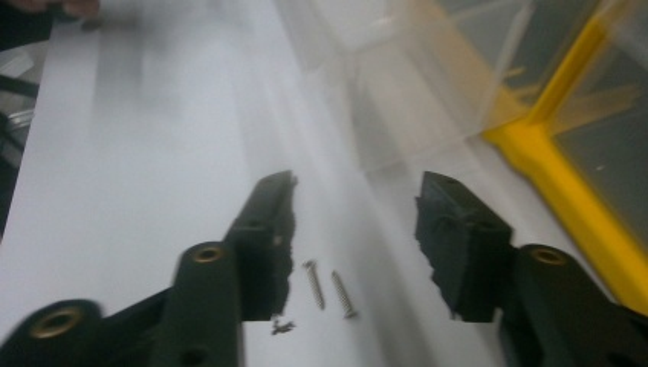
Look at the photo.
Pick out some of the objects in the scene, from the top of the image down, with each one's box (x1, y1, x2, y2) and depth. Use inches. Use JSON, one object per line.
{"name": "clear plastic box", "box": [275, 0, 533, 170], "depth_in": 4.8}
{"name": "yellow frame", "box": [483, 18, 648, 315], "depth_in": 5.5}
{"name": "metal screw", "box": [303, 260, 324, 309], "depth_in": 7.0}
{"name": "metal screw", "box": [332, 271, 358, 318], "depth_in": 6.8}
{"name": "small dark metal piece", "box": [272, 318, 295, 335], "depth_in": 6.5}

